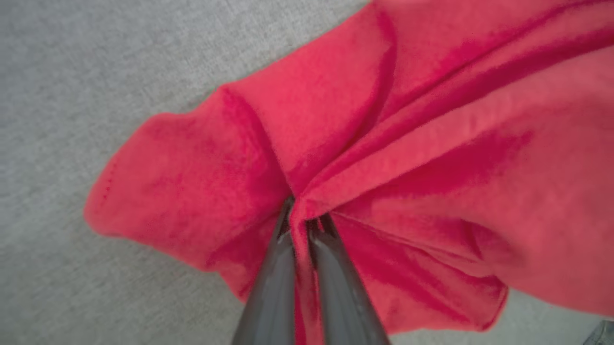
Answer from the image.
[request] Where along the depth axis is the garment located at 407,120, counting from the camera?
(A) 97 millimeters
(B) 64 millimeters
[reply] A
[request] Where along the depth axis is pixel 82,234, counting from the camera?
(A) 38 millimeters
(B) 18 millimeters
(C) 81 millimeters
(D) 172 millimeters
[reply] C
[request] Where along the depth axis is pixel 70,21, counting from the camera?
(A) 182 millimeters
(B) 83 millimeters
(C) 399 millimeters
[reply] B
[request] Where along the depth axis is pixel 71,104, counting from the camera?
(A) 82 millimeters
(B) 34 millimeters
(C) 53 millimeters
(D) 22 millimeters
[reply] A
